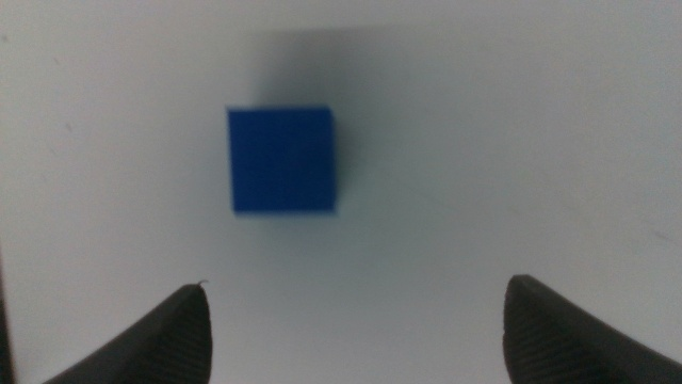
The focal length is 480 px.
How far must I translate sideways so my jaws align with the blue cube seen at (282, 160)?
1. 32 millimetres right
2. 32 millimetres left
2
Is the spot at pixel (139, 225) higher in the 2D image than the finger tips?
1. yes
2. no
1
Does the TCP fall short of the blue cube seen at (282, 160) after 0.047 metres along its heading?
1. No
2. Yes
2
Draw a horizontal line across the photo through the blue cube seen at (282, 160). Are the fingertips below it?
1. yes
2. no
1
